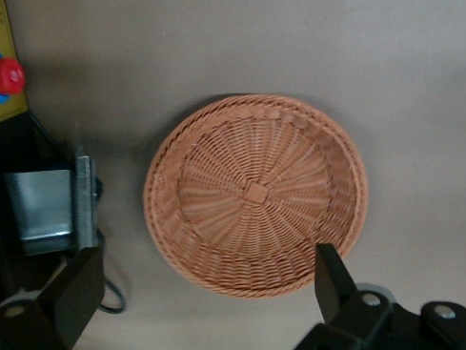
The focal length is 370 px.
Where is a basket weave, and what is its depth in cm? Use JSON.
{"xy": [256, 178], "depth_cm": 51.6}
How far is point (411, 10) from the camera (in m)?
0.488
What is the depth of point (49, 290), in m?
0.112
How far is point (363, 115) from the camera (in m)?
0.521
